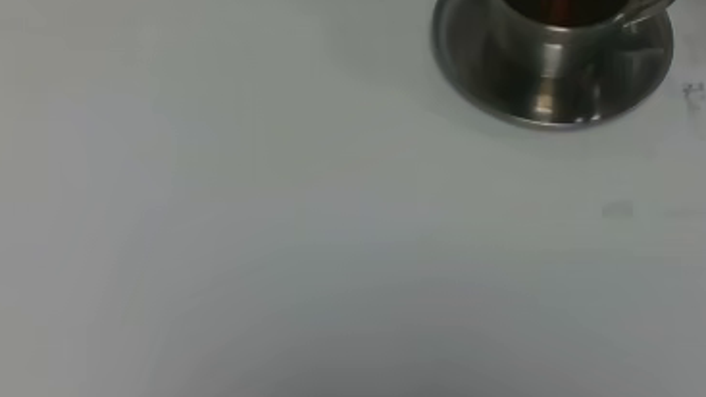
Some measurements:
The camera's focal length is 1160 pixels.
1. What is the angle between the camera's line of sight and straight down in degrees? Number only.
33
